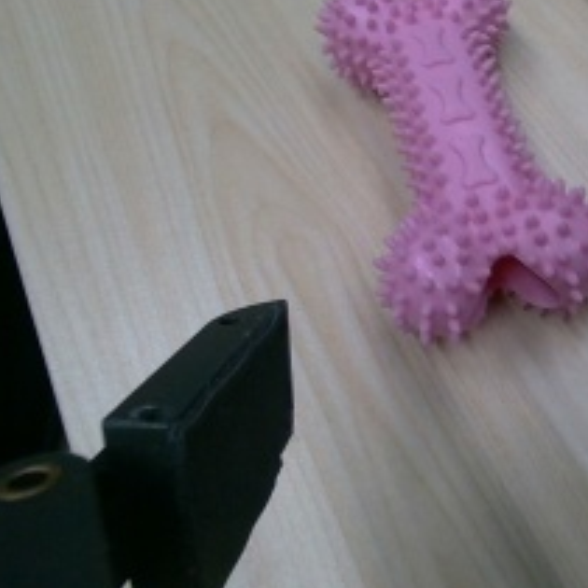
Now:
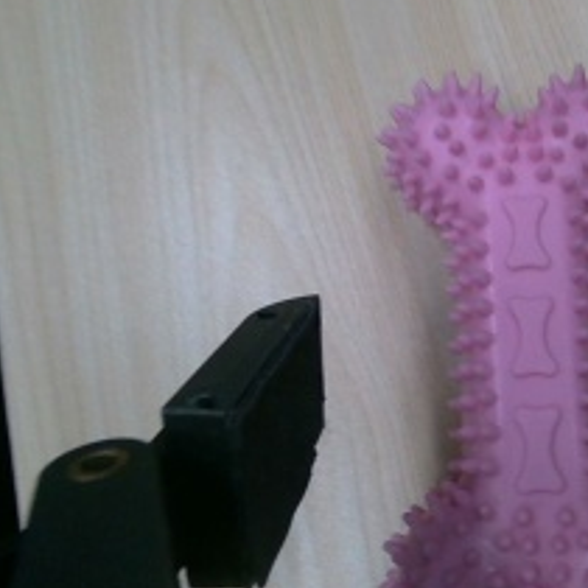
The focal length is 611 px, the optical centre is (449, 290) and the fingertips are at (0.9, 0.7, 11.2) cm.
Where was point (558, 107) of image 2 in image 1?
out of view
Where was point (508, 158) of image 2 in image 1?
[409, 8]
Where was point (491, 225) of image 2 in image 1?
[406, 47]
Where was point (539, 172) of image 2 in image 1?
[433, 13]
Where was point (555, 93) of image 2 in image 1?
out of view
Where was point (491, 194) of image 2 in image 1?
[402, 30]
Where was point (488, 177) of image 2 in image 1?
[398, 21]
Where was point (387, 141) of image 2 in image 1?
[322, 23]
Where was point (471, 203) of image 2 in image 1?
[389, 38]
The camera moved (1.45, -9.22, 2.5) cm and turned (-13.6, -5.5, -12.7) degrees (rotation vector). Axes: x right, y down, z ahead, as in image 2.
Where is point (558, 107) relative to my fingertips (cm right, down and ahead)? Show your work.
In image 1: out of view, so can't triangulate
Depth ≈ 12.7 cm
Right of the camera = (x - centre x) × depth / focal length = (558 - 449) × 12.7 / 611 = 2.3 cm
Down from the camera = (y - centre y) × depth / focal length = (107 - 290) × 12.7 / 611 = -3.8 cm
From the fingertips = (right, down, depth) - fingertips = (2.3, -3.8, 12.7) - (0.9, 0.7, 11.2) = (1.4, -4.5, 1.5) cm
Would the fingertips close on that exact spot? no
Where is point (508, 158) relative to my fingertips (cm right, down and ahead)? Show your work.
In image 1: (409, 8)
Lens distortion: small
Corrected for the turn = (409, 8) rotated by (13.6, 5.5, 12.7) degrees = (557, -190)
Shift in y = -190 - 158 = -348 px
Pixels from centre = -190 - 290 = -480 px
Depth = (focal length × move down - pixels from centre × move ahead) / shift = (611 × (-9.22) - (-480) × 2.5) / (-348) = (-5633.42 - (-1200)) / (-348) = -4433.42 / (-348) = 12.7 cm
Right of the camera = (x - centre x) × depth / focal length = (508 - 449) × 12.7 / 611 = 1.2 cm
Down from the camera = (y - centre y) × depth / focal length = (158 - 290) × 12.7 / 611 = -2.7 cm
From the fingertips = (right, down, depth) - fingertips = (1.2, -2.7, 12.7) - (0.9, 0.7, 11.2) = (0.3, -3.4, 1.5) cm
Would the fingertips close on that exact spot? no
